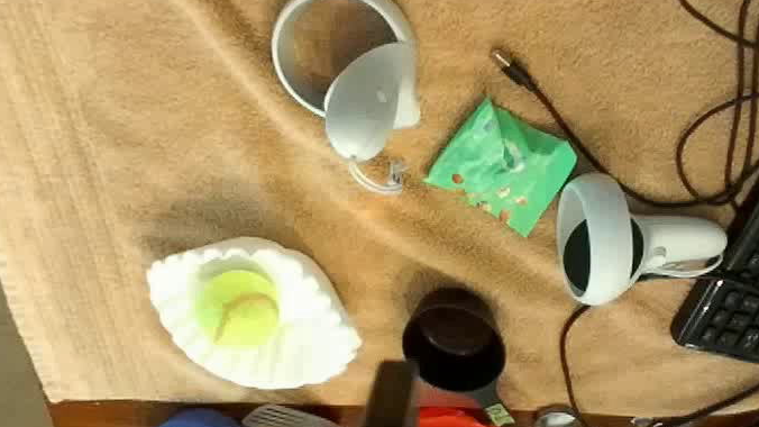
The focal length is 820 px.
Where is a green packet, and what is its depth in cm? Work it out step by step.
Pixel: (505, 163)
Edge pixels: (452, 138), (556, 195)
Span in pixels = √((556 − 452)² + (195 − 138)²) = 119 px
True span ≈ 8.5 cm
Distance from the camera = focal length × true span ÷ span in pixels = 820 × 8.5 ÷ 119 = 58.6 cm
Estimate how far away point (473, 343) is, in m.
0.690
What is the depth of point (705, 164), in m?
0.608
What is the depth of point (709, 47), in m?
0.556
